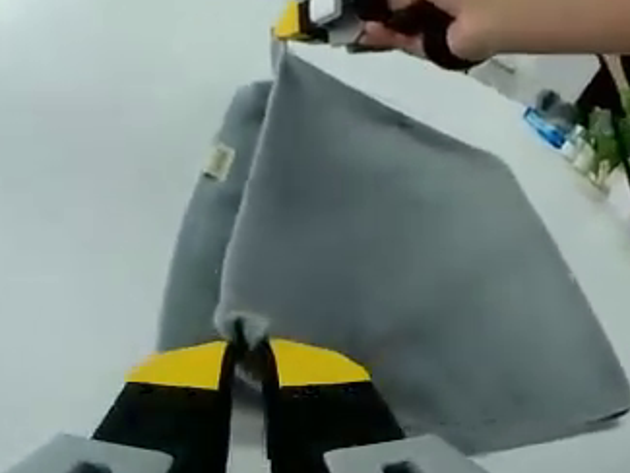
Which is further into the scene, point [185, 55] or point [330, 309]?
point [185, 55]

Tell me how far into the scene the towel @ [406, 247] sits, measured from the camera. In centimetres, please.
27.2

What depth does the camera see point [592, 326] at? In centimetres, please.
31.0

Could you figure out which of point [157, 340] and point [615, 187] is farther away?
point [615, 187]

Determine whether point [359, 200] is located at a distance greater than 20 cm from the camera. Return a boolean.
true

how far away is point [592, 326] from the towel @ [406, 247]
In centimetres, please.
21.6

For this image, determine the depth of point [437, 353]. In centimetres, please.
21.7

